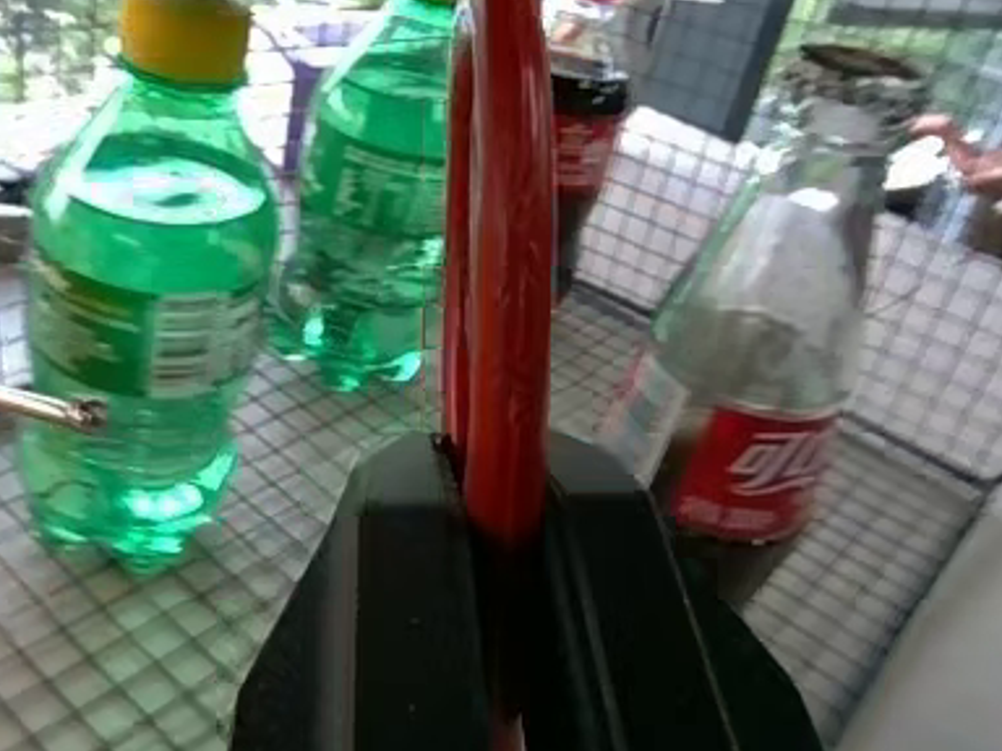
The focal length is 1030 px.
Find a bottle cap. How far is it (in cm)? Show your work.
Position in the image: (183, 24)
Endpoints: (122, 21), (246, 36)
Apparent size = sqrt((246 - 122)^2 + (36 - 21)^2) = 125 px
Physical size ≈ 2.7 cm
Depth = focal length * physical size / apparent size = 1030 * 2.7 / 125 = 22.2 cm
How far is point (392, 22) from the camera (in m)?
0.33
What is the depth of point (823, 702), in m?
0.30
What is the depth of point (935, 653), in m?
0.33
